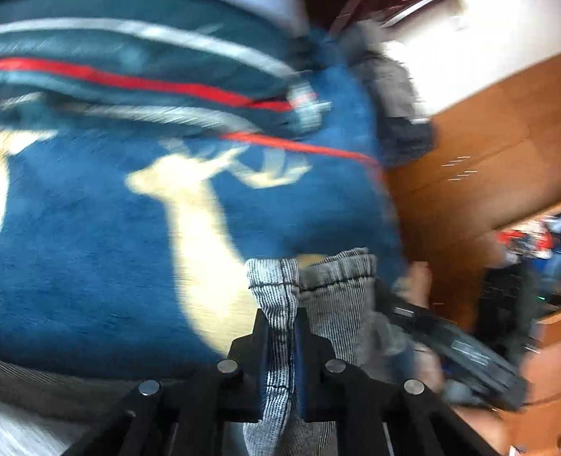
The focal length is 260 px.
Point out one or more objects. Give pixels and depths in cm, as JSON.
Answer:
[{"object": "plush blue blanket", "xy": [88, 230], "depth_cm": 11.0}, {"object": "grey corduroy pants", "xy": [325, 292], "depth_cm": 13.0}, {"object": "dark teal striped quilt", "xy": [117, 59], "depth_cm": 12.3}]

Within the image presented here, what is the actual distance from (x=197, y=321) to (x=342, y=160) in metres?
0.219

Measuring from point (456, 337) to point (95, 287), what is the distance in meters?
0.195

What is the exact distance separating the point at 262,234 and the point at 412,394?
5.51 inches

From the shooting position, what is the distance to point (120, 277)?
11.6 centimetres

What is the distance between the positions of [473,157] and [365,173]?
3.702 ft

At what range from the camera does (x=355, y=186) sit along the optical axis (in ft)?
0.889

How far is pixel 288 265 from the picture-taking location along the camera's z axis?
0.383ft

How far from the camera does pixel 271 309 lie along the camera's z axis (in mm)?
110

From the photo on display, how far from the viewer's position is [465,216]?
104.5cm

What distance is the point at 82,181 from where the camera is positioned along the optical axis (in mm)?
113

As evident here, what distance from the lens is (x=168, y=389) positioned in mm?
63

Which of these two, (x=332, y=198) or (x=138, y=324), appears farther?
(x=332, y=198)

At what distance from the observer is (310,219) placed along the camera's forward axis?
0.700ft

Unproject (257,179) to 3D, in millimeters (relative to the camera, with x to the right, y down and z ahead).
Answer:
(-18, -37, 192)

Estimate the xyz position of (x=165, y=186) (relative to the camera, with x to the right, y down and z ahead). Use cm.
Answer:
(-7.0, -2.6, 14.5)

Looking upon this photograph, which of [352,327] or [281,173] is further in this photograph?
[281,173]
